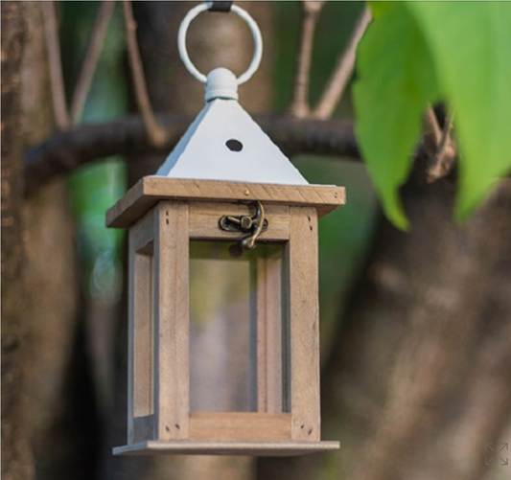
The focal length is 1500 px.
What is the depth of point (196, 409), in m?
0.827
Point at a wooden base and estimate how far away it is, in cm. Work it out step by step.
Position in the image: (226, 447)
Edges: (113, 449), (337, 447)
Span in pixels = sqrt((337 - 113)**2 + (449 - 447)**2) = 224 px
Actual span ~ 12.0 cm
Depth = focal length * actual span / span in pixels = 1500 * 12.0 / 224 = 80.4 cm
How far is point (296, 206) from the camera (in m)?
0.856
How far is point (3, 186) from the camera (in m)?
1.059
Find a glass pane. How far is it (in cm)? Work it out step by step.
Position in the image: (236, 328)
Edges: (230, 243), (238, 410)
Span in pixels = sqrt((238 - 230)**2 + (410 - 243)**2) = 167 px
Actual span ~ 9.5 cm
Depth = focal length * actual span / span in pixels = 1500 * 9.5 / 167 = 85.3 cm
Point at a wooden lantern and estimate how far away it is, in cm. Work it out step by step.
Position in the image: (227, 290)
Edges: (224, 72), (224, 451)
Span in pixels = 451 - 72 = 379 px
Actual span ~ 21.4 cm
Depth = focal length * actual span / span in pixels = 1500 * 21.4 / 379 = 84.7 cm
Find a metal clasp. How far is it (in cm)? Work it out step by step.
Position in the image: (246, 225)
Edges: (222, 229), (267, 220)
Span in pixels = sqrt((267 - 222)**2 + (229 - 220)**2) = 46 px
Actual span ~ 2.5 cm
Depth = focal length * actual span / span in pixels = 1500 * 2.5 / 46 = 81.5 cm
